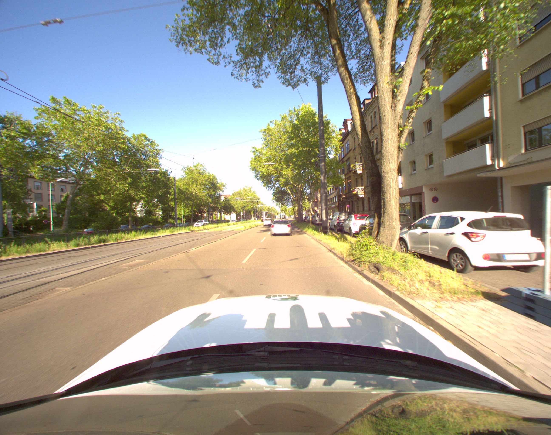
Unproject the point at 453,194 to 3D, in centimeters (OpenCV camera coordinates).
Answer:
(1530, -190, 1813)

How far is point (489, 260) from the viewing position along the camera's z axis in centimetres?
462

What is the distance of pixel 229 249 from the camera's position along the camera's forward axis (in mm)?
10341

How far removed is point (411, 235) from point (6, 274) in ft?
43.6

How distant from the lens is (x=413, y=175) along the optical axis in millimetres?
19627

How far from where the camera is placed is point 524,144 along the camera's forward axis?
35.0 feet

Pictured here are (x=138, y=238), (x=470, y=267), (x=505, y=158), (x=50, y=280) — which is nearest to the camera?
(x=470, y=267)

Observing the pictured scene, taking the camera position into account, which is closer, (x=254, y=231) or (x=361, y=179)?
(x=254, y=231)

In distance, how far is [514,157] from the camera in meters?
11.1

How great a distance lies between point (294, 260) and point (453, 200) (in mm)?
18520

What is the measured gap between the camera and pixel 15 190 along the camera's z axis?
101 ft

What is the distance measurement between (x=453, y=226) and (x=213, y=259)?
7653 mm

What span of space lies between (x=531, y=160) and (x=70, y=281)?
19.2 metres

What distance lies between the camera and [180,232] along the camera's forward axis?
2345cm

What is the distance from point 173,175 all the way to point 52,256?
3870 cm

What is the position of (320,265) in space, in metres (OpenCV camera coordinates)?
(1.29, 1.53, 6.52)

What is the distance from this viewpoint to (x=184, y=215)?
234 ft

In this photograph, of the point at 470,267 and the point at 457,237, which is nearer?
the point at 470,267

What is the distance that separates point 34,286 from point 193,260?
386 centimetres

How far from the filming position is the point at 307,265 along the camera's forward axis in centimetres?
658

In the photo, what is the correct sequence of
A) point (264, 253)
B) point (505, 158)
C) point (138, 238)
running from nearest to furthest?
point (264, 253), point (505, 158), point (138, 238)

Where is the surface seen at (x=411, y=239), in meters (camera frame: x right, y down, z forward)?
(4.46, 0.77, 6.97)

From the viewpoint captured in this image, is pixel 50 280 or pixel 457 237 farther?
pixel 50 280
